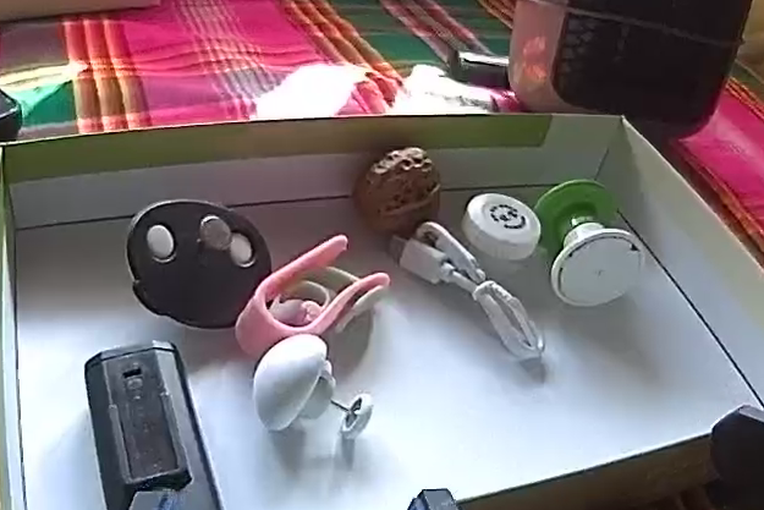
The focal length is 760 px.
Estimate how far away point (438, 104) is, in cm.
33.9
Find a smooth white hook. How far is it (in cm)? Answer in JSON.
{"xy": [291, 388], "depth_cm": 18.6}
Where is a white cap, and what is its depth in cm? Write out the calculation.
Position in the image: (501, 226)
Edge pixels: (464, 216), (538, 239)
Span in pixels = sqrt((538 - 464)**2 + (239 - 216)**2) = 77 px
True span ~ 2.6 cm
Distance from the camera = focal length * true span / span in pixels = 760 * 2.6 / 77 = 25.7 cm
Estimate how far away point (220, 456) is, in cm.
19.4
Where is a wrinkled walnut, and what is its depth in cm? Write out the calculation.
Position in the image: (397, 190)
Edge pixels: (363, 219), (433, 164)
Span in pixels = sqrt((433 - 363)**2 + (219 - 164)**2) = 89 px
True span ~ 3.1 cm
Distance from the camera = focal length * true span / span in pixels = 760 * 3.1 / 89 = 26.5 cm
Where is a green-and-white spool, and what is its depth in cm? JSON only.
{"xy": [591, 253], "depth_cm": 23.3}
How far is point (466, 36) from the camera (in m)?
0.42
